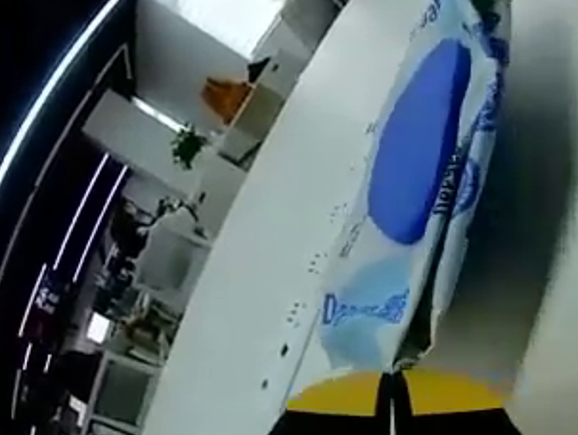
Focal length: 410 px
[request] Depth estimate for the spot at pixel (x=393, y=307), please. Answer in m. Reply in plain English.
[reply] The camera sees the spot at pixel (x=393, y=307) at a depth of 0.137 meters.
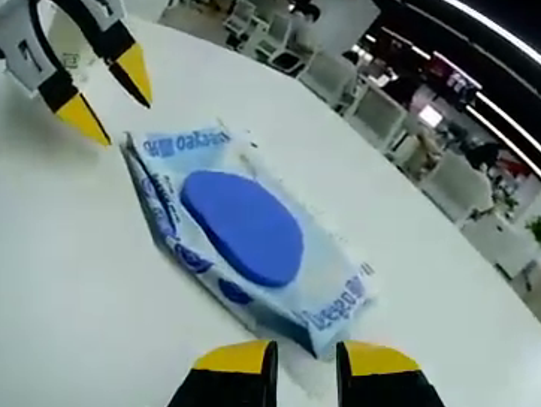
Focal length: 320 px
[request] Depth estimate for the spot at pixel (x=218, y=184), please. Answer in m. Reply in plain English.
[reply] The camera sees the spot at pixel (x=218, y=184) at a depth of 0.256 meters.
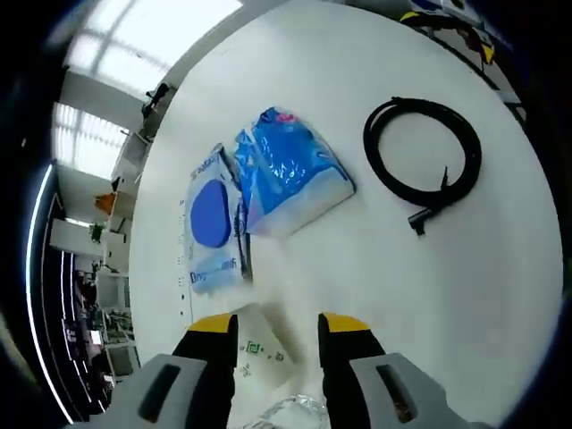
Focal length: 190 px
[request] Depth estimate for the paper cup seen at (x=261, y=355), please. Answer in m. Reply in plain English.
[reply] The camera sees the paper cup seen at (x=261, y=355) at a depth of 0.141 meters.
